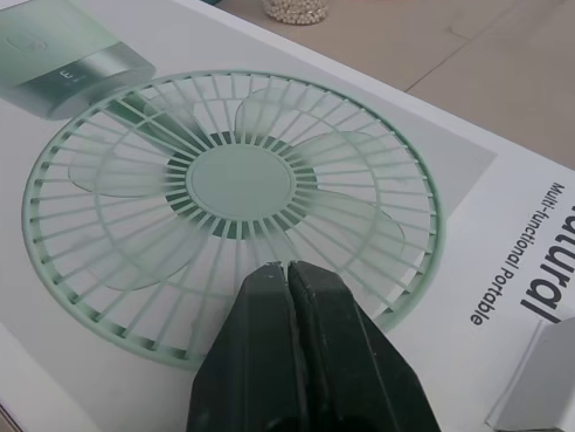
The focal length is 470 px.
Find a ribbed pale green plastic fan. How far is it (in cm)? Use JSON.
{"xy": [195, 178], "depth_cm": 12.9}
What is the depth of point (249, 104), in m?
0.15
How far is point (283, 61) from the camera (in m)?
0.17
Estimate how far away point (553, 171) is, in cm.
14.1
